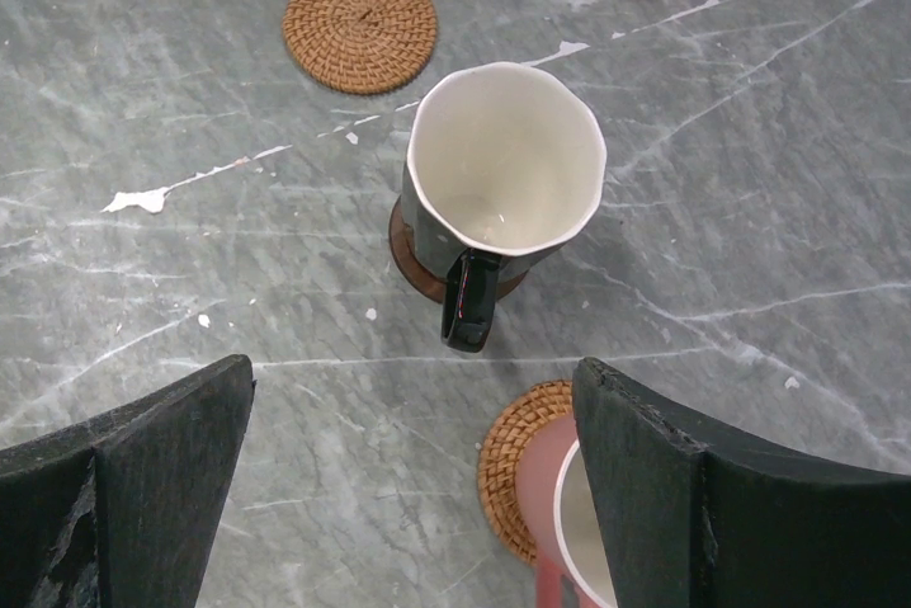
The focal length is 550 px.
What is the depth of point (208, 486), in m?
0.122
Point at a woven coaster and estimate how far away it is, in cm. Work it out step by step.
Location: (506, 457)
Opposite edges: (499, 538), (537, 384)
Size in the image = sqrt((537 - 499)**2 + (538 - 384)**2) = 159 px
Physical size ~ 8.8 cm
Depth = focal length * physical size / size in the image = 550 * 8.8 / 159 = 30.4 cm
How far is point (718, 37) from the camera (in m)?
0.390
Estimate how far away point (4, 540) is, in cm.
6.5
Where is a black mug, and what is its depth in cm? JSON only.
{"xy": [506, 159], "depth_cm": 28.5}
